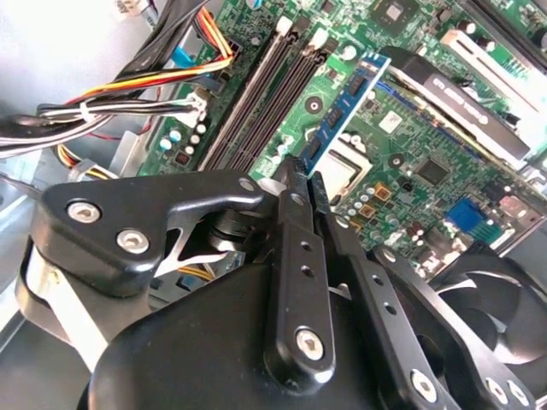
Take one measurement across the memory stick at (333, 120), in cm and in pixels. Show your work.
Real span ≈ 5.9 cm
Edges: (304, 166), (378, 54)
Span in pixels = √((378 − 304)² + (166 − 54)²) = 134 px
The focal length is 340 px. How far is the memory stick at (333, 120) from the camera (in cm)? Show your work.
Distance from the camera = focal length × real span ÷ span in pixels = 340 × 5.9 ÷ 134 = 15.0 cm
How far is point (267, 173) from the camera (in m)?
0.255
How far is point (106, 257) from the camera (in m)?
0.066
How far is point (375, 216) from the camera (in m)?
0.275
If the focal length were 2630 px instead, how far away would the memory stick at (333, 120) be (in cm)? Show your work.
Distance from the camera = focal length × real span ÷ span in pixels = 2630 × 5.9 ÷ 134 = 115.8 cm
